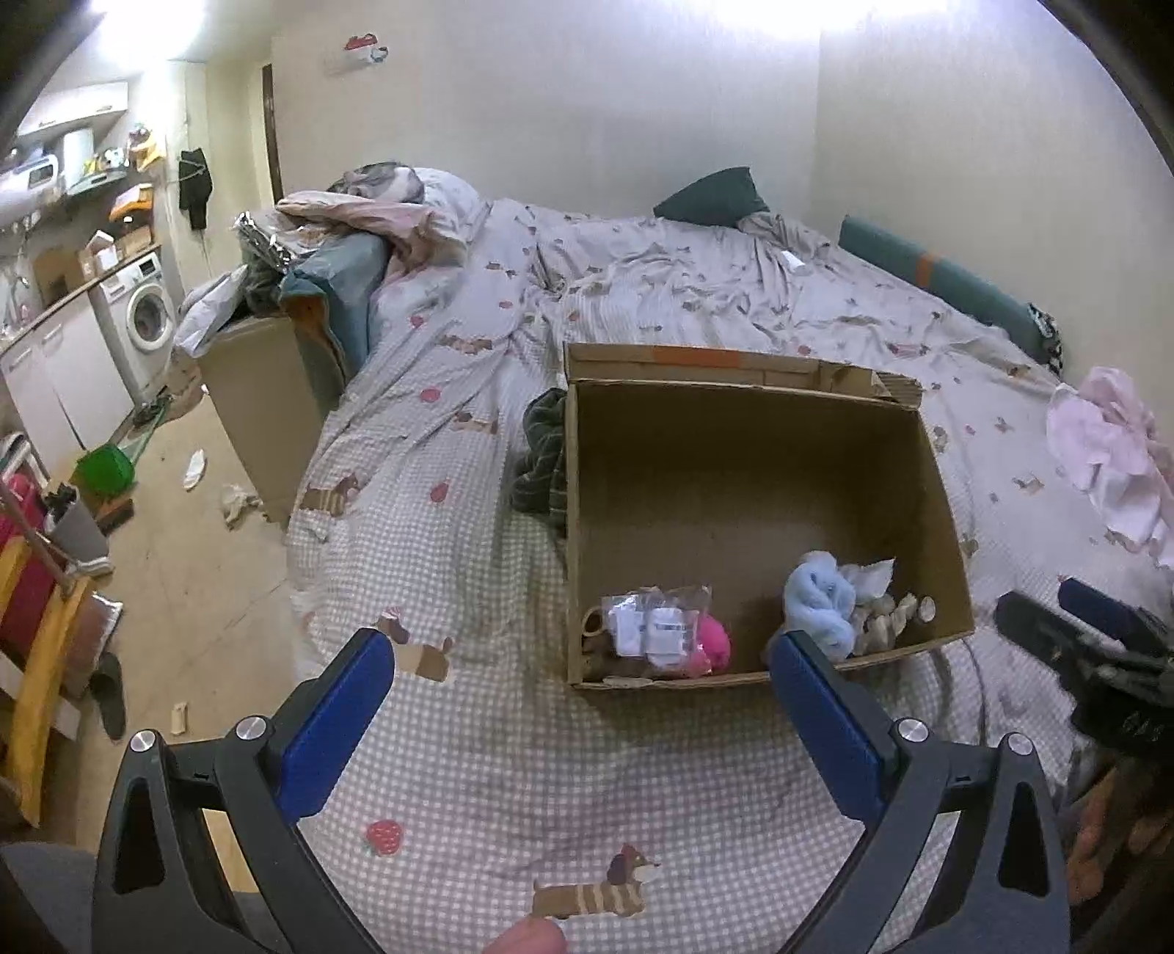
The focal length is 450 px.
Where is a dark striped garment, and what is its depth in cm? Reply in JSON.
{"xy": [541, 456], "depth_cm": 38.5}
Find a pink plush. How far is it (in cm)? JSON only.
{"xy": [710, 639], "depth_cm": 27.5}
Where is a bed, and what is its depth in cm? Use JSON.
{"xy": [470, 734], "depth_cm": 25.4}
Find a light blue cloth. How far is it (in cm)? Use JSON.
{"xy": [819, 599], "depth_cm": 24.5}
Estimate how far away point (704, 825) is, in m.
0.21
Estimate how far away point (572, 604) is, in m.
0.23
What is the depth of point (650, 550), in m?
0.34
